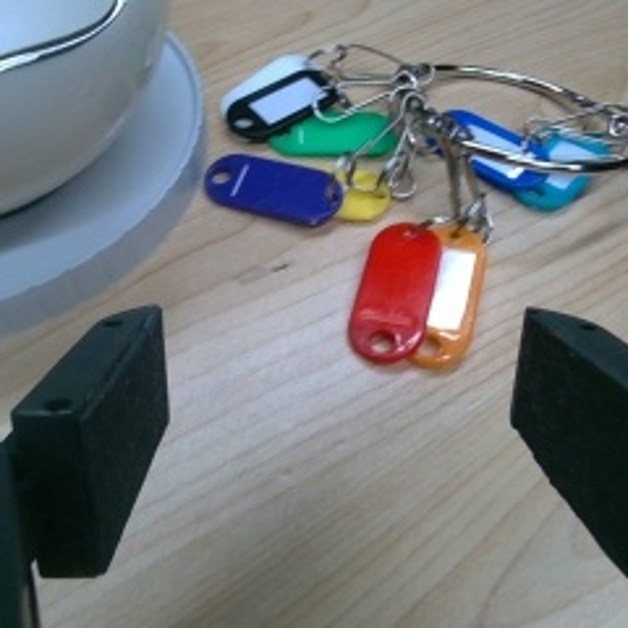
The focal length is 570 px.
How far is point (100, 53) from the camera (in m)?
0.12
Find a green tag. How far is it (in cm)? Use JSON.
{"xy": [317, 137], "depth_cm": 20.5}
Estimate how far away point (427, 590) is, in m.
0.13
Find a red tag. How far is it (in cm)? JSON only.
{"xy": [404, 255], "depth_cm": 17.1}
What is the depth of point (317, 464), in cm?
14.3
